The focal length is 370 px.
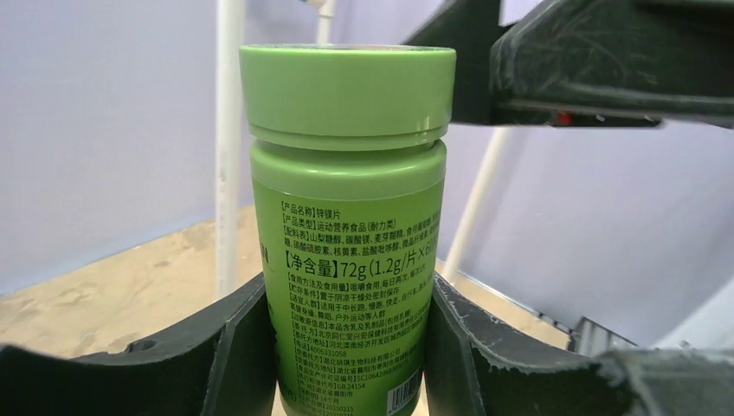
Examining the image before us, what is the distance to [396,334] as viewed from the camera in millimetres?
94

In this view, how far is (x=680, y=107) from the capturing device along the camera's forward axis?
8.4 centimetres

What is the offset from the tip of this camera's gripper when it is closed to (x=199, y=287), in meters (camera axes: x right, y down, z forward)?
(-0.276, 0.103, 0.463)

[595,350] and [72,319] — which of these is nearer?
[72,319]

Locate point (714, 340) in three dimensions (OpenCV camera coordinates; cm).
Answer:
(33.5, 12.7, 36.2)

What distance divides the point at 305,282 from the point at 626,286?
770 mm

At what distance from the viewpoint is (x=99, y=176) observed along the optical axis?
1.911 ft

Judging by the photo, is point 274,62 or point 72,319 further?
point 72,319

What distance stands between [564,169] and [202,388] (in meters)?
0.715

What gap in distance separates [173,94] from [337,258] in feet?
2.185

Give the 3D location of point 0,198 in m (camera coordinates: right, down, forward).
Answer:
(-0.496, -0.014, 0.494)

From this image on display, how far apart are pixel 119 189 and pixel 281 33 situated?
0.418 metres

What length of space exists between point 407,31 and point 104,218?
0.653 m

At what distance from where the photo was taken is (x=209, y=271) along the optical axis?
64.7 centimetres

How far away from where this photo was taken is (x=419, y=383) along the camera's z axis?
0.115 metres

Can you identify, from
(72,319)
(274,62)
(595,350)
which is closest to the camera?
(274,62)

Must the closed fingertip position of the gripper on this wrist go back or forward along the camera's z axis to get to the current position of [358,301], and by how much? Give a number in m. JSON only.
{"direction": "back", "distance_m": 0.063}

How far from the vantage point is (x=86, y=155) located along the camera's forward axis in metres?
0.555

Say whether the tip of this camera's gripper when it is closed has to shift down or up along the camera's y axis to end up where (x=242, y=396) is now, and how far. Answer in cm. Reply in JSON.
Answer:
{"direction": "down", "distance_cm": 2.0}

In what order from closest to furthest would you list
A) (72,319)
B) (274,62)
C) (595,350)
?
(274,62) < (72,319) < (595,350)

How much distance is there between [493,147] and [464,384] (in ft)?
1.739

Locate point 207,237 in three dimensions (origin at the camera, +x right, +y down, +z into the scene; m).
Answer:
(-0.320, 0.055, 0.723)

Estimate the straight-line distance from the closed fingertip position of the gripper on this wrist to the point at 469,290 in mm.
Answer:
654

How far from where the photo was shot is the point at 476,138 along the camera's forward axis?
28.86 inches

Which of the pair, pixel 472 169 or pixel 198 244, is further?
pixel 472 169

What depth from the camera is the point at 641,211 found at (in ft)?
2.036

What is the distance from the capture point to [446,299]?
4.10 inches
